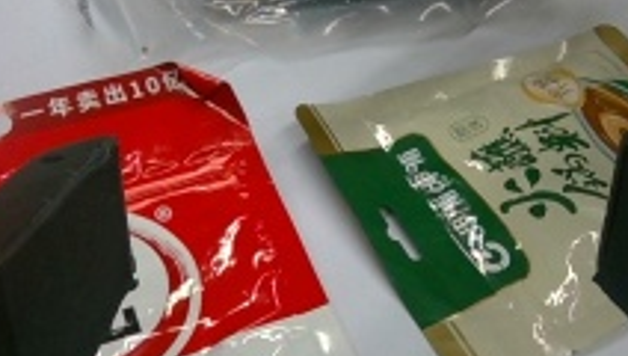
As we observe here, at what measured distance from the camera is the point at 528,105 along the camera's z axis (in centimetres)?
27.3

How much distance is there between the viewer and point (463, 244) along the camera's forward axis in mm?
226

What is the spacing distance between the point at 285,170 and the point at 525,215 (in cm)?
9.1

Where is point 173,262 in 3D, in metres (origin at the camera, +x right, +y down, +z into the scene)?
(-0.045, 0.027, 0.204)

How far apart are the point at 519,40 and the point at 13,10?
243 mm

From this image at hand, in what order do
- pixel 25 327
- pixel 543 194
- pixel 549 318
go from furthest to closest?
pixel 543 194
pixel 549 318
pixel 25 327

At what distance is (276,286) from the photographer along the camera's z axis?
8.07 inches

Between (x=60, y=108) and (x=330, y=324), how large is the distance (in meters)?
0.115

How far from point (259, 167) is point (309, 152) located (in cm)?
3.3

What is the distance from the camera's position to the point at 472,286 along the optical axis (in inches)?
8.52

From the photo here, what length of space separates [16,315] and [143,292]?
0.423 feet

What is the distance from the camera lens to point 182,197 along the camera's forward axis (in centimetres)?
21.7

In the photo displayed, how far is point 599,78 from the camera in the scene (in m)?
0.292

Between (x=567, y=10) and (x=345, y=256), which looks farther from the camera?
(x=567, y=10)

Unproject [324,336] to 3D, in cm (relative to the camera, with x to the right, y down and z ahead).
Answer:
(0.3, 4.9, 19.7)

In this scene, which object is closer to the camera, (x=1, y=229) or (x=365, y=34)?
(x=1, y=229)

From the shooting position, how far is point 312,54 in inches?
11.78

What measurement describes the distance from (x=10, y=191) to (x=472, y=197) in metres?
0.183

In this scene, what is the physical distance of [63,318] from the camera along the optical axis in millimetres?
82

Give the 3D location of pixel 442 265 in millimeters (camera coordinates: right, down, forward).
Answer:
(45, 30, 221)

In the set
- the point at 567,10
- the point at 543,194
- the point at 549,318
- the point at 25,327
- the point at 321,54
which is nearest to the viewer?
the point at 25,327

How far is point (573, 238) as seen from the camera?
229 millimetres

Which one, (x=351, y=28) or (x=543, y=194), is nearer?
(x=543, y=194)
